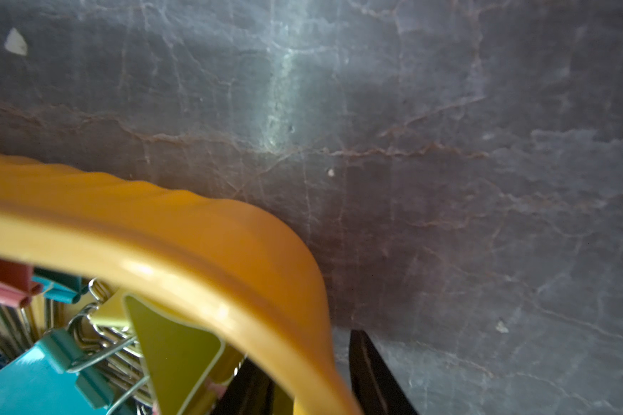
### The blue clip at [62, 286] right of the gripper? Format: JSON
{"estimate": false}

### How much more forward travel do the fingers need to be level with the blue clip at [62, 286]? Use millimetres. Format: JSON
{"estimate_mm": 13}

